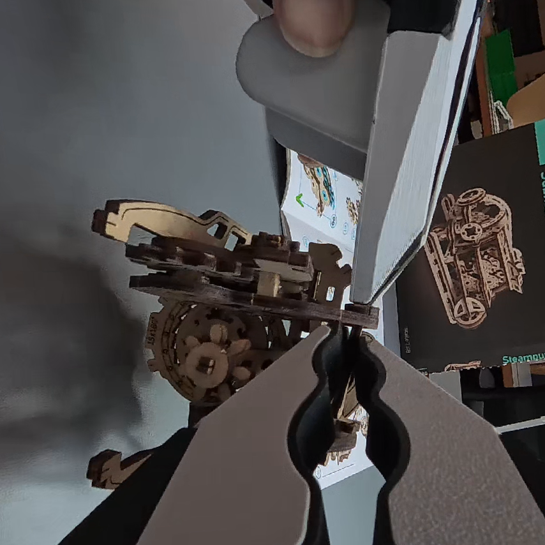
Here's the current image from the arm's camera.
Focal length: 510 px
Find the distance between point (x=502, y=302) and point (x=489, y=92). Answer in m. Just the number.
1.925
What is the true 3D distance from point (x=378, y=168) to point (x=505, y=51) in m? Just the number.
2.530
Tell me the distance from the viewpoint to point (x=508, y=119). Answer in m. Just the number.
2.221
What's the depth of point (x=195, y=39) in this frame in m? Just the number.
0.258
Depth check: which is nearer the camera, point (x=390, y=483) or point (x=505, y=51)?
point (x=390, y=483)
